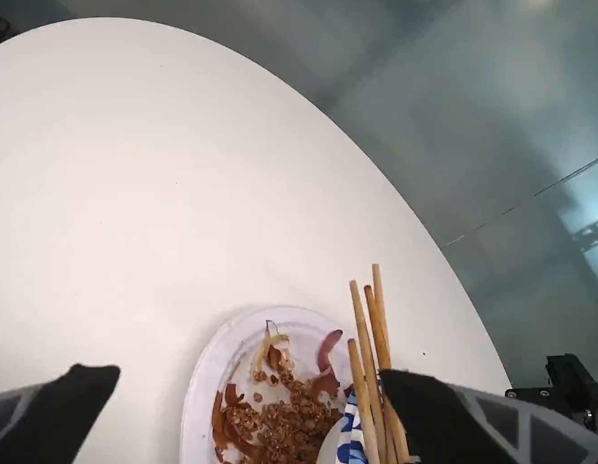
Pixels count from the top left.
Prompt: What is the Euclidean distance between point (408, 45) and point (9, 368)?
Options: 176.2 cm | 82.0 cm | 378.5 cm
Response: 82.0 cm

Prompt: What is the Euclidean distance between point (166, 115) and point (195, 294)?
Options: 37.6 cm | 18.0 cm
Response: 18.0 cm

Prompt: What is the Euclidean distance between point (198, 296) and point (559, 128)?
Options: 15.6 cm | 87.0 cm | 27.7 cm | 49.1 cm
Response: 87.0 cm

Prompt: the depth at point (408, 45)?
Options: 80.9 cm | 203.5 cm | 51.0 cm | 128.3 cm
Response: 80.9 cm

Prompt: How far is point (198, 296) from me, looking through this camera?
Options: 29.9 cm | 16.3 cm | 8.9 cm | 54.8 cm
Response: 29.9 cm

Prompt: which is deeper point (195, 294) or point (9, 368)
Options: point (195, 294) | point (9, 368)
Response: point (195, 294)

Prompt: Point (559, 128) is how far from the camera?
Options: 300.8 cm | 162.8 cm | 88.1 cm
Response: 88.1 cm

